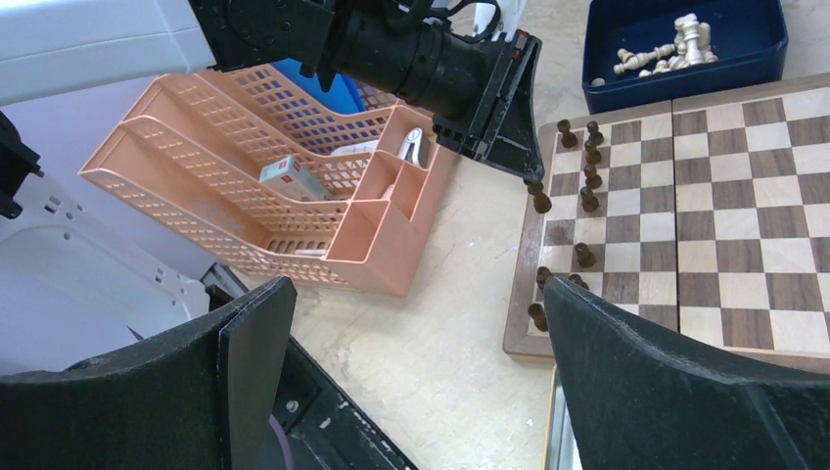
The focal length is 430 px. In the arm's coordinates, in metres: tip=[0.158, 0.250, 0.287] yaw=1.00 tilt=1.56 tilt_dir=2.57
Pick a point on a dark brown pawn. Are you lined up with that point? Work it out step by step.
Dark brown pawn: pixel (569, 137)
Where the gripper would land if lowered vertically: (581, 439)
Offset right in the picture: about 0.061 m, after correcting for the viewing angle (in raw pixels, the point is left of the landing spot)
Offset up in the picture: about 0.303 m
Picture right, in the arm's axes = (cos(yaw), sin(yaw)) = (cos(1.00), sin(1.00)) = (0.540, 0.841)
Picture up, in the arm's axes = (-sin(yaw), cos(yaw)) = (-0.841, 0.540)
Move = offset right * picture right + offset up * picture up = 0.061 * (0.540, 0.841) + 0.303 * (-0.841, 0.540) = (-0.222, 0.215) m
Goal = tip + move = (0.158, 0.250) + (-0.222, 0.215) = (-0.064, 0.465) m
Distance to move = sqrt((-0.222)^2 + 0.215^2) = 0.309 m
Lined up (within 0.02 m)? 0.309 >= 0.02, so no
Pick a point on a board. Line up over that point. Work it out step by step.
Board: pixel (748, 149)
Where the gripper would land if lowered vertically: (581, 439)
Offset right in the picture: about 0.201 m
Offset up in the picture: about 0.220 m
Picture right, in the arm's axes = (cos(yaw), sin(yaw)) = (cos(1.00), sin(1.00)) = (0.540, 0.841)
Picture up, in the arm's axes = (-sin(yaw), cos(yaw)) = (-0.841, 0.540)
Move = offset right * picture right + offset up * picture up = 0.201 * (0.540, 0.841) + 0.220 * (-0.841, 0.540) = (-0.076, 0.288) m
Goal = tip + move = (0.158, 0.250) + (-0.076, 0.288) = (0.082, 0.538) m
Distance to move = sqrt((-0.076)^2 + 0.288^2) = 0.298 m
Lined up before moving (within 0.02 m)? 0.298 >= 0.02, so no
